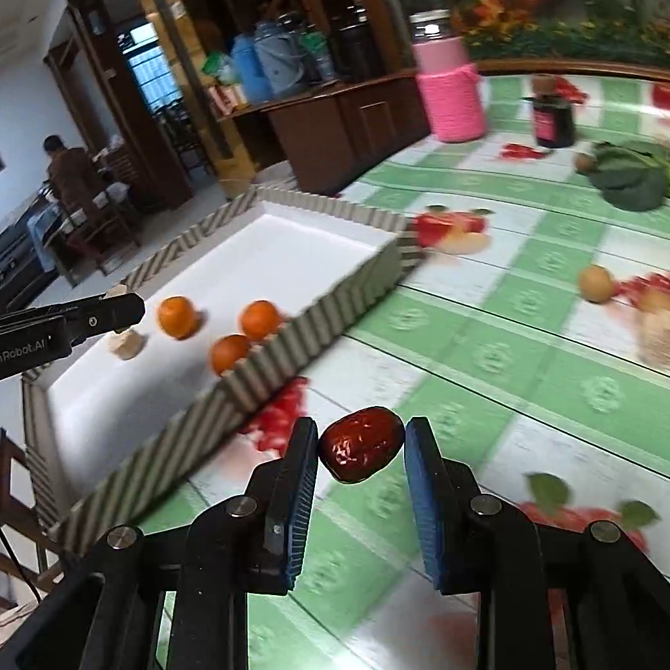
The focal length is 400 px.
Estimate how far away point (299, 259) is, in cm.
34.9
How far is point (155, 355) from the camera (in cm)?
30.5
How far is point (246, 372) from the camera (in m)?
0.222
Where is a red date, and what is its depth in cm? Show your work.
Position in the image: (363, 445)
Edge pixels: (325, 466), (401, 418)
Size in pixels = sqrt((401 - 325)^2 + (466 - 418)^2) = 90 px
Real size ≈ 2.8 cm
Distance = focal length * real size / size in pixels = 400 * 2.8 / 90 = 12.4 cm
